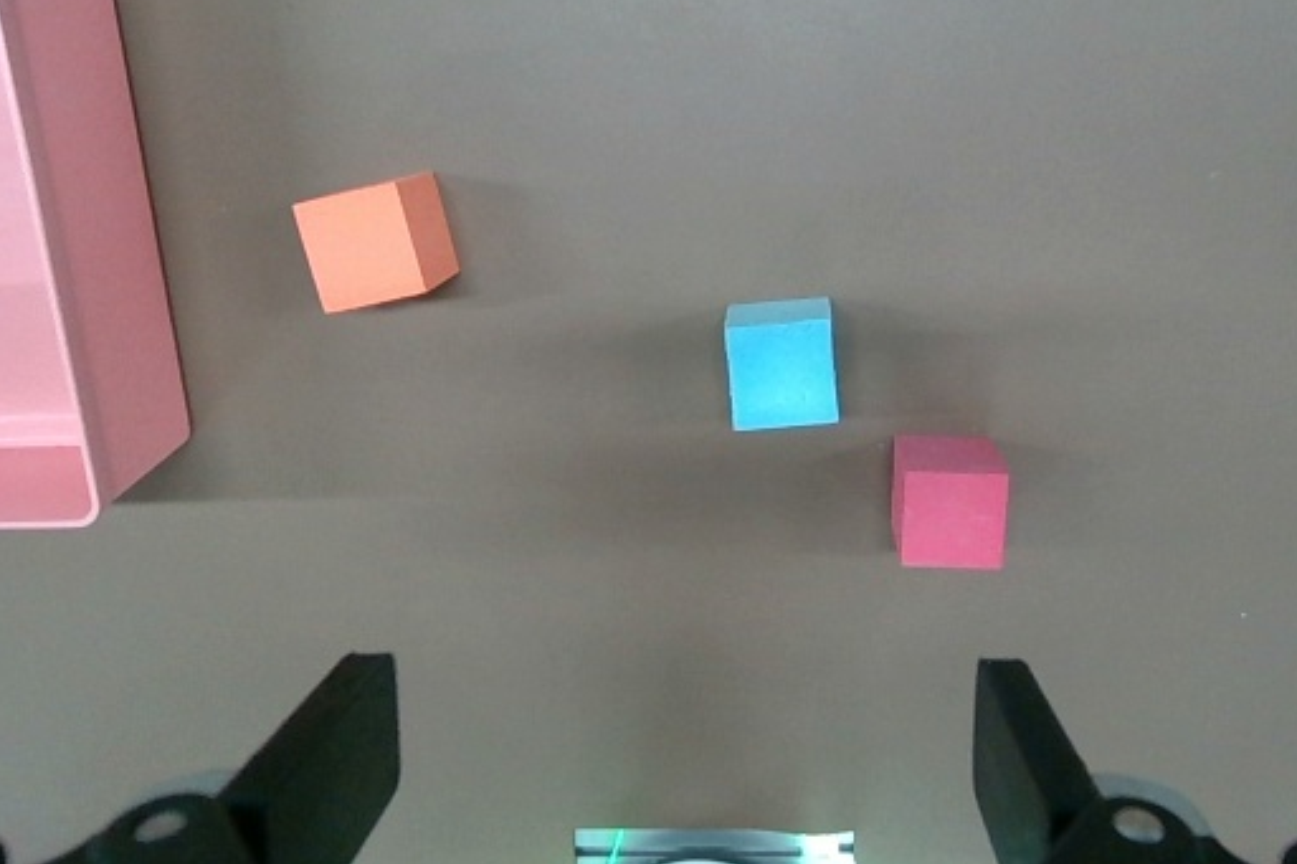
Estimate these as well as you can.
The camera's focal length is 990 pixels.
(1) Is the width of the block near (376, 241) above 3.5 cm?
Solution: Yes.
(2) depth from camera for the block near (376, 241)
Use cm. Roughly is fine.
Solution: 53 cm.
